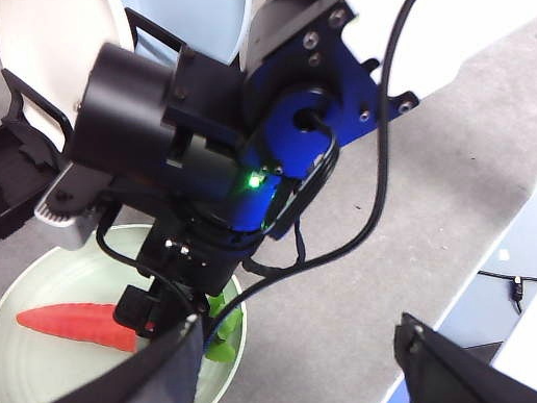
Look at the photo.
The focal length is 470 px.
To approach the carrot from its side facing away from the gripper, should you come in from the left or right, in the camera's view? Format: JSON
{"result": "left"}
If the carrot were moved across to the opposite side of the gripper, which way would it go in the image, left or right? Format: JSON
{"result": "right"}
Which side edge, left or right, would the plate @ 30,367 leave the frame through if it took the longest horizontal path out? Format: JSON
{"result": "right"}
